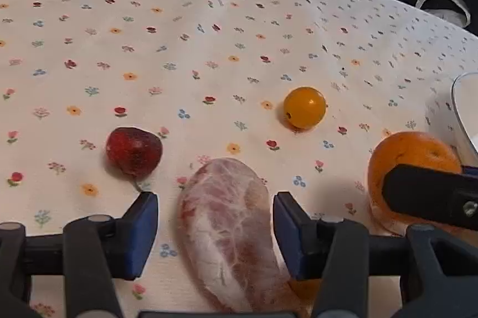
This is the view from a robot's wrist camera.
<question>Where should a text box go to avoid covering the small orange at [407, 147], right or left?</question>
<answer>Left</answer>
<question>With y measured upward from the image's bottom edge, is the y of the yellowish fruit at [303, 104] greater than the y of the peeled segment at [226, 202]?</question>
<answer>Yes</answer>
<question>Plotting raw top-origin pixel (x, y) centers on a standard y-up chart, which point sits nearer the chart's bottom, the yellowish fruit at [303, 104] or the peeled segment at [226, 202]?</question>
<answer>The yellowish fruit</answer>
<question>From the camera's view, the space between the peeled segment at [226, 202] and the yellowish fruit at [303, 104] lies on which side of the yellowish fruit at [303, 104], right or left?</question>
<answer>Left</answer>
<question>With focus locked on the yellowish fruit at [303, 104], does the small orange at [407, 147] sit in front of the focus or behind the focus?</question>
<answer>In front of the focus</answer>
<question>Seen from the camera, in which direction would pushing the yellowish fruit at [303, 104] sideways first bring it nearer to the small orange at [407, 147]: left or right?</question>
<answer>Right</answer>
